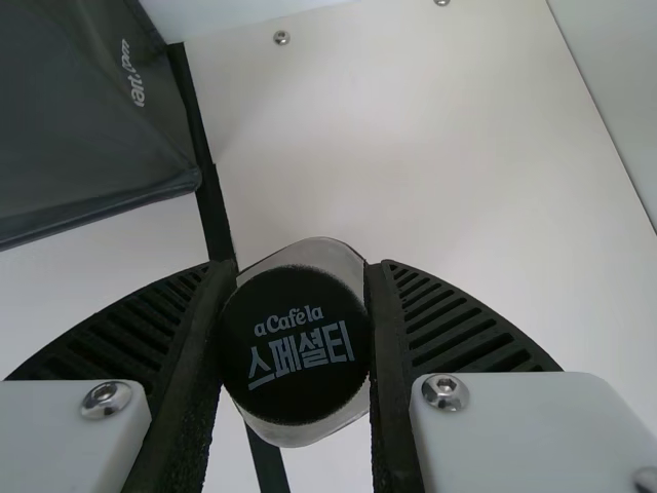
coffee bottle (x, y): [294, 345]
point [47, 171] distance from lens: 227 millimeters
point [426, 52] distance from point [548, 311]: 223 millimeters
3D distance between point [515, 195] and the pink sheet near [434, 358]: no pink sheet visible
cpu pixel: not in this picture
